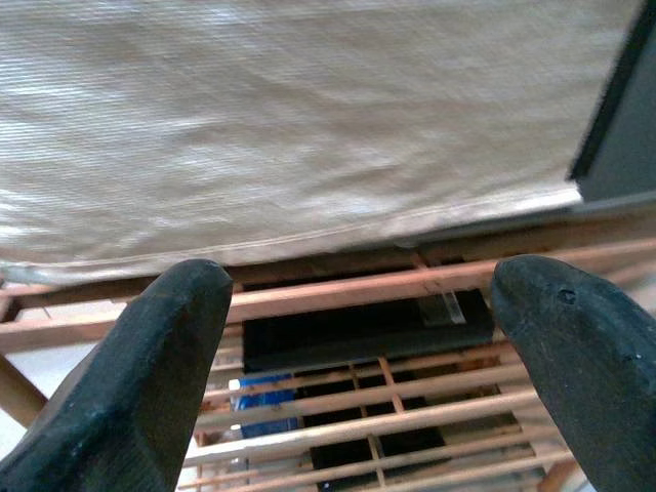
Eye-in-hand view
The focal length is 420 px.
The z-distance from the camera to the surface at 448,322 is 17.9 in.
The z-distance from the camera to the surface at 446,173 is 9.0 in.
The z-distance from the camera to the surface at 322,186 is 8.6 in.
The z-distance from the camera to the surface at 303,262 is 10.3 in.
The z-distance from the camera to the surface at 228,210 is 8.6 in.
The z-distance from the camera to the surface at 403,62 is 7.2 in.
